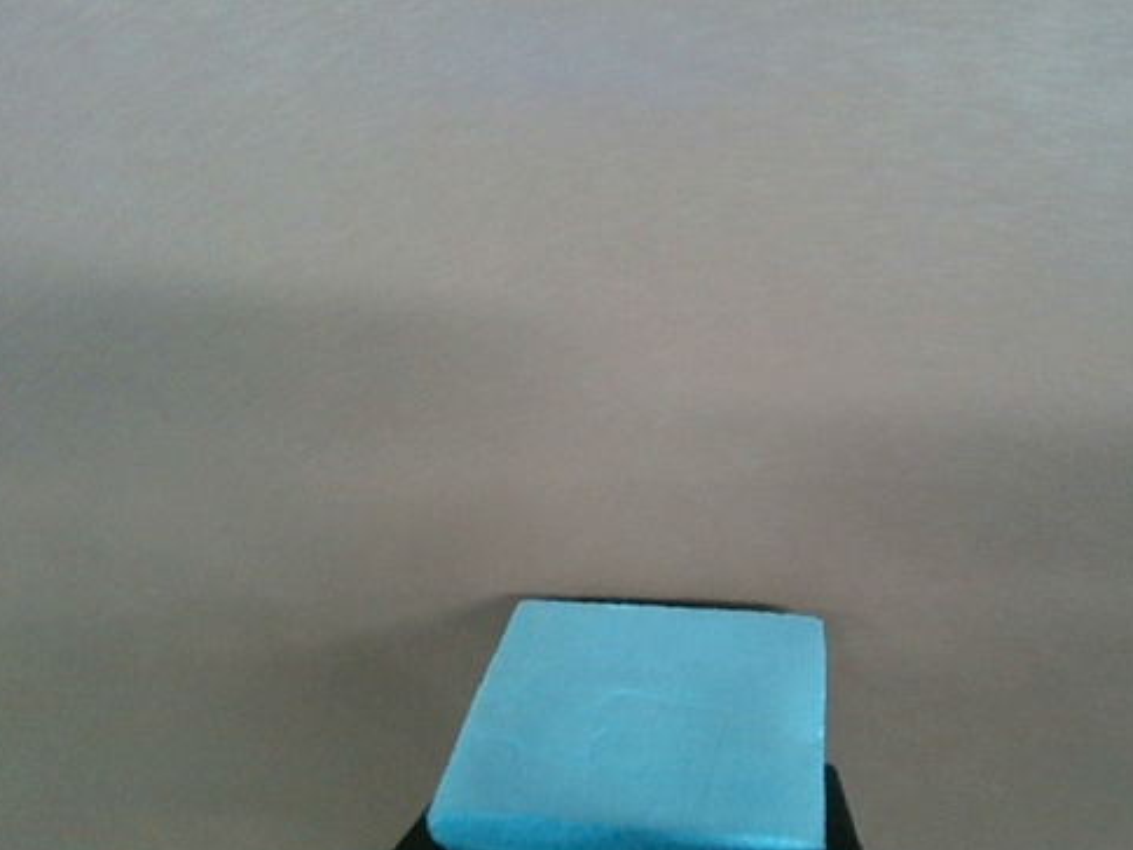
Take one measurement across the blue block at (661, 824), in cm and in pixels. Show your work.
Actual size ~ 5.6 cm
Endpoints: (429, 824), (822, 824)
Size in the image = 822 - 429 = 393 px
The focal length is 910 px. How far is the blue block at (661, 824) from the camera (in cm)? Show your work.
Depth = focal length * actual size / size in the image = 910 * 5.6 / 393 = 13.0 cm
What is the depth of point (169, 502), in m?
0.17
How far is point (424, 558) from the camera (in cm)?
17.6
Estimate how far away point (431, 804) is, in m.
0.13
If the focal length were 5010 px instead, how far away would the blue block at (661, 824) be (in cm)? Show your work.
Depth = focal length * actual size / size in the image = 5010 * 5.6 / 393 = 71.4 cm
